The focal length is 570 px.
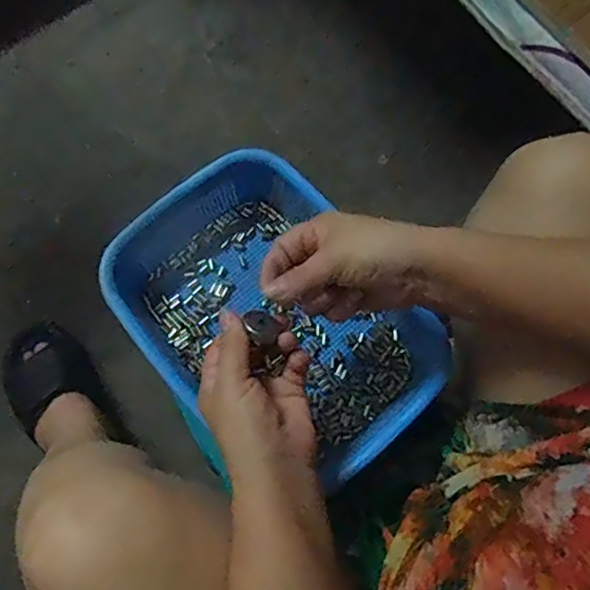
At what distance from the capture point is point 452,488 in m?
0.469

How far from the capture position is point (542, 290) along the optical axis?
377mm

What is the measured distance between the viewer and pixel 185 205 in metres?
0.576

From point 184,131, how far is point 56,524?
0.715 metres

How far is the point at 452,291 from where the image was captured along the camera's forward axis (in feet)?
1.276

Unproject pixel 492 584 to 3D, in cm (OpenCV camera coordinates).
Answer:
(11.5, 16.9, 33.4)

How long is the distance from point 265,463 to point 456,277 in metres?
0.177

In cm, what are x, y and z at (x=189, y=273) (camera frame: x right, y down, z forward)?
(-10.4, -2.1, 56.7)

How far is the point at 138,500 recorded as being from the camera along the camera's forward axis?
36.9 centimetres

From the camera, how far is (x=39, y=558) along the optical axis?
336 millimetres

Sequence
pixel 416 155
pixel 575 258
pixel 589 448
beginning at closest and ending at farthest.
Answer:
pixel 575 258 < pixel 589 448 < pixel 416 155

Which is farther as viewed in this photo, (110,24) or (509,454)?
(110,24)

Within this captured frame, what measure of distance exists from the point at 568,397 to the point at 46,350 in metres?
0.650

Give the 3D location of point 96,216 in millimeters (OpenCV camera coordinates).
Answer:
(-330, -130, 952)

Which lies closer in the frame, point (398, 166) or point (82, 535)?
point (82, 535)

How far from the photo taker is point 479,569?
354 millimetres

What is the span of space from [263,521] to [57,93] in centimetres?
84.7

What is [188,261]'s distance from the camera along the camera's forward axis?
1.866 ft

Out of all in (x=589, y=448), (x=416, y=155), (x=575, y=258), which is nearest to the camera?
(x=575, y=258)

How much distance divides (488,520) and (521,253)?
0.186 metres

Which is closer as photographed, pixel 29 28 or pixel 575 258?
pixel 575 258

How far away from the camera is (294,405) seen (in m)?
0.413

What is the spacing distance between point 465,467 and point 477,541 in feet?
0.327
